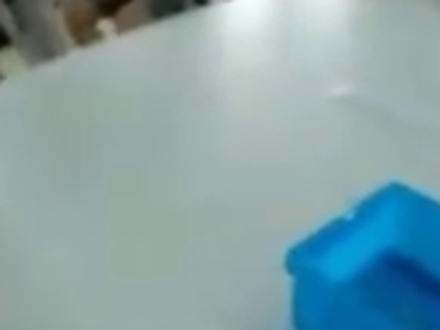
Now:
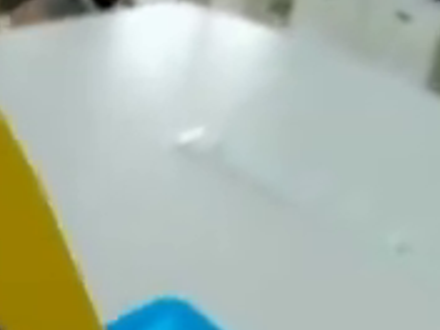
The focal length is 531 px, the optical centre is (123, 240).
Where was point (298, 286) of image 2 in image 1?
out of view
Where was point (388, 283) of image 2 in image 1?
out of view
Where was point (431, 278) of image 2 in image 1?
out of view
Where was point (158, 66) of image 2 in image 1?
[292, 39]
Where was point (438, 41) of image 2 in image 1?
out of view
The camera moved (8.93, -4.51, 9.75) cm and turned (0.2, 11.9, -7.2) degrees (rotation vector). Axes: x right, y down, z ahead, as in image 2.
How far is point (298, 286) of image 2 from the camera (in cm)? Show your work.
In image 1: out of view, so can't triangulate
Estimated depth: about 35.6 cm
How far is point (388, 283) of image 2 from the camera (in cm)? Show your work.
In image 1: out of view, so can't triangulate
Estimated depth: about 36.7 cm
